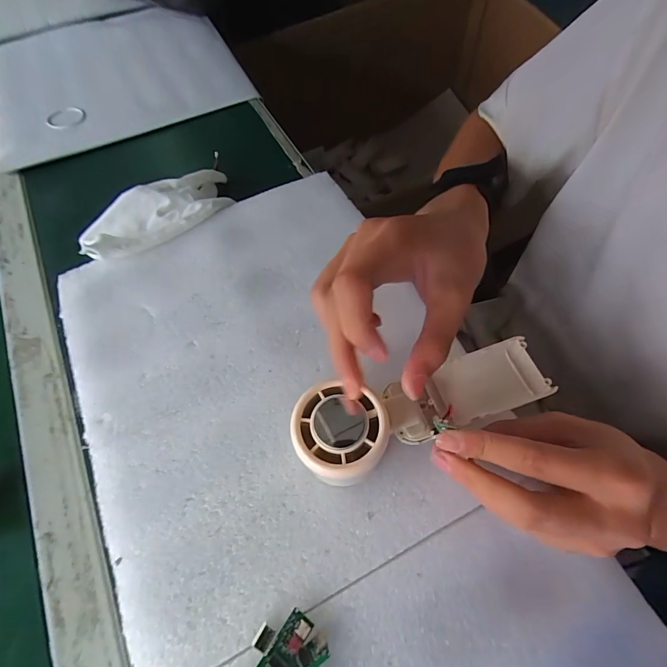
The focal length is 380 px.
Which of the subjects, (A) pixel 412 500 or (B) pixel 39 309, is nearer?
(A) pixel 412 500

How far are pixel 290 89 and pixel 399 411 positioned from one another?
3.014ft

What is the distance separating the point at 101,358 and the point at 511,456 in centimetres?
29.8

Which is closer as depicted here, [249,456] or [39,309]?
[249,456]

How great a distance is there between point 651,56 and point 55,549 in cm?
47.7

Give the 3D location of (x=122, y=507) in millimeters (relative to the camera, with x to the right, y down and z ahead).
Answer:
(-136, 112, 244)

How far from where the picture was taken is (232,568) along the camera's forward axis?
0.743ft

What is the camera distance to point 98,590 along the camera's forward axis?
0.252 meters

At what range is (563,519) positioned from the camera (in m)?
0.181

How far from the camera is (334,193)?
377 millimetres

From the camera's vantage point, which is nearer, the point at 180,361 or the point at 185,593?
the point at 185,593

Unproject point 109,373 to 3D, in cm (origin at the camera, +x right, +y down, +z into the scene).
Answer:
(-17.3, 3.1, 29.1)

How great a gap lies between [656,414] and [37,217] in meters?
0.611

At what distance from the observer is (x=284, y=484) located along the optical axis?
249 millimetres

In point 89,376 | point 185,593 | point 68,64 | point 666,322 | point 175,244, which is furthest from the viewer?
point 68,64

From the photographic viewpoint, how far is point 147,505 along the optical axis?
24.4cm

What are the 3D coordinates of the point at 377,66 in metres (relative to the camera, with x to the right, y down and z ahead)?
(0.100, -0.609, 0.860)

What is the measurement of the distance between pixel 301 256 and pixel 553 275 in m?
0.221

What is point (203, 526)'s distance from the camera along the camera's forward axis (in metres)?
0.238

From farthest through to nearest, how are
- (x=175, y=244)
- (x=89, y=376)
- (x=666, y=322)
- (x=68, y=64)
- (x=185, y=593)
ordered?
(x=68, y=64)
(x=175, y=244)
(x=89, y=376)
(x=666, y=322)
(x=185, y=593)

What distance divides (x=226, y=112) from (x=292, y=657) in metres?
0.546

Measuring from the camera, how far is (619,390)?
30.8 centimetres

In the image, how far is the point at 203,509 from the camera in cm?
24.3
